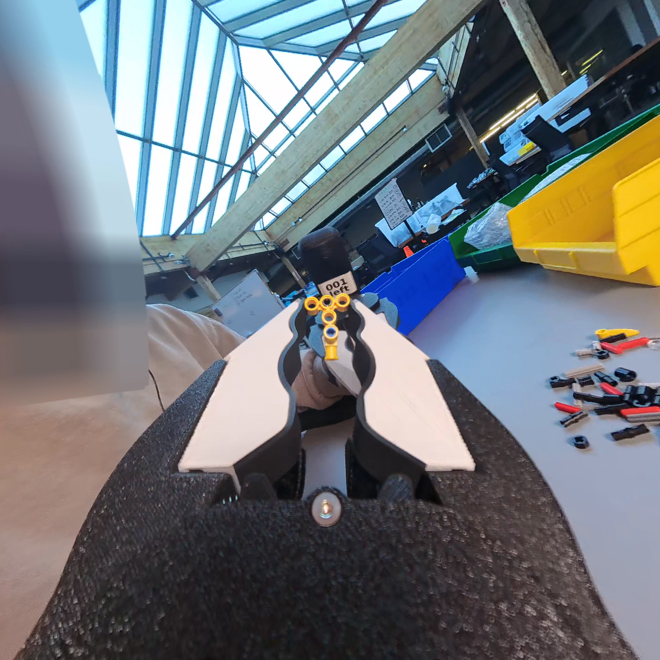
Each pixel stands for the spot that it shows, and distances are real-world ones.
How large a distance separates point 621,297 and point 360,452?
330 mm

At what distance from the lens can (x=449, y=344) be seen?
1.289 feet

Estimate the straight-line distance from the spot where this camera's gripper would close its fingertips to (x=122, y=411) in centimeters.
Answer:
24.8

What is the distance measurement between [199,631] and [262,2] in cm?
680.9

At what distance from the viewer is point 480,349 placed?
33.3 cm

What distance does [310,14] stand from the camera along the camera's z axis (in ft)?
15.420

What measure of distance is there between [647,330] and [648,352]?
0.093 ft

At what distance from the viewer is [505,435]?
0.228 ft

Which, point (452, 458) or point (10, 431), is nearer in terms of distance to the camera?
point (452, 458)

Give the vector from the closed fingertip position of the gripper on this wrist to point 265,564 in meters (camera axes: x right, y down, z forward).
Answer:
(-0.010, 0.052, -0.108)

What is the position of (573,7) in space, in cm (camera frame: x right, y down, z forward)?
(392.6, -520.6, 446.4)

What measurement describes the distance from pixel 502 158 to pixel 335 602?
6153 millimetres

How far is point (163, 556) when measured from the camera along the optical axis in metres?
0.045

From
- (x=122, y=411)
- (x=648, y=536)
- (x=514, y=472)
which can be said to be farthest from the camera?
(x=122, y=411)

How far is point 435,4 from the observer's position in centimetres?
405.9

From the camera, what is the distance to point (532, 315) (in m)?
0.327

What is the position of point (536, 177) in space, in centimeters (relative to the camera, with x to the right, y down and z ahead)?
(45.8, -33.9, 61.6)

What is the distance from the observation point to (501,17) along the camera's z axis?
4.769 meters

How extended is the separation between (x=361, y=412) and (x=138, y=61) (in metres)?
6.024

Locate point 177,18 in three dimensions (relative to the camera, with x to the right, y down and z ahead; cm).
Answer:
(-218.7, -446.0, 396.3)

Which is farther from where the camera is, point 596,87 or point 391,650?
point 596,87

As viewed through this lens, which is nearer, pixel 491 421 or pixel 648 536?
pixel 491 421

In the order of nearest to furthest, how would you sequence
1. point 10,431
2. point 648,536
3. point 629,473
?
1. point 648,536
2. point 629,473
3. point 10,431

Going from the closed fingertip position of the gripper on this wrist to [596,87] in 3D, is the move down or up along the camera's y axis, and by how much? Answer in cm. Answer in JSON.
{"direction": "up", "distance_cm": 197.0}

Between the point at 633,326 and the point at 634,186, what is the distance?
109 mm

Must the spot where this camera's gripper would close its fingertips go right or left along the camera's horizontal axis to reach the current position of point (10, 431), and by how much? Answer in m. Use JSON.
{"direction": "left", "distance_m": 0.237}

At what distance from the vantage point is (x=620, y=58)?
4.348 metres
